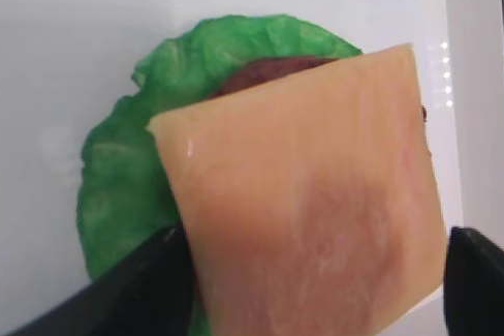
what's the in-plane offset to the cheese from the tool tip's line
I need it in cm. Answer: left 0.4cm, then down 0.9cm
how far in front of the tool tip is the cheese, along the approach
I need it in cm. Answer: 1.4cm
